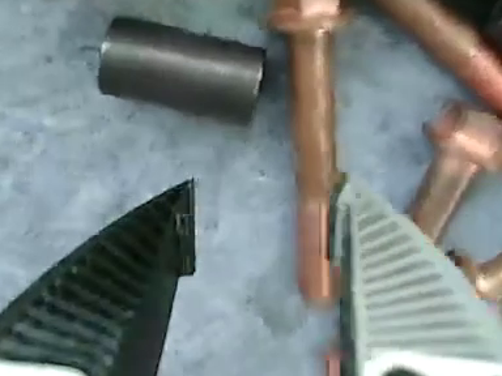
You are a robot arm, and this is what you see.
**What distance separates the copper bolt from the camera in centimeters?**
roughly 12.5cm

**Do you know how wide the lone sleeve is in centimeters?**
roughly 1.6cm

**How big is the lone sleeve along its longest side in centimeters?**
roughly 3.3cm

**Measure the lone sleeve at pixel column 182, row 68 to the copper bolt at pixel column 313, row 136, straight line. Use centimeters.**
roughly 3.1cm

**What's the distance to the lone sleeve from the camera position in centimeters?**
roughly 11.7cm

